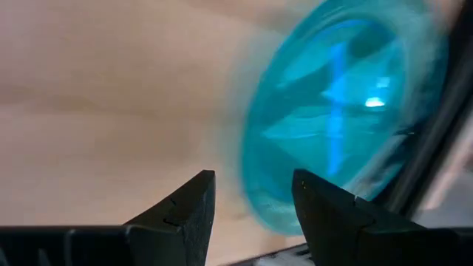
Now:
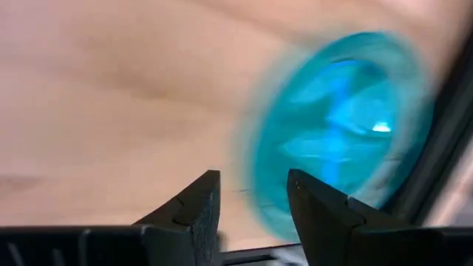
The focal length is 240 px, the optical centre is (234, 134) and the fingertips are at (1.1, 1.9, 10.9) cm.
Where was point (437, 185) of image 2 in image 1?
[435, 163]
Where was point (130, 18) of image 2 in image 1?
out of view
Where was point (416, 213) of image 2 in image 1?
[410, 199]
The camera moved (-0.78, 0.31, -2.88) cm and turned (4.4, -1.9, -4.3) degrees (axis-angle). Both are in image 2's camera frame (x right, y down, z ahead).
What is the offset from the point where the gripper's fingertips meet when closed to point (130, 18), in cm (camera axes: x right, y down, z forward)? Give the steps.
Same point in image 1: out of view, so can't triangulate
Depth: about 10.0 cm
Right of the camera = (x - centre x) * depth / focal length = (130 - 234) * 10.0 / 240 = -4.3 cm
Down from the camera = (y - centre y) * depth / focal length = (18 - 134) * 10.0 / 240 = -4.8 cm
From the fingertips = (right, down, depth) - fingertips = (-4.3, -4.8, 10.0) - (1.1, 1.9, 10.9) = (-5.4, -6.7, -0.9) cm
Is that point where the fingertips would close? no
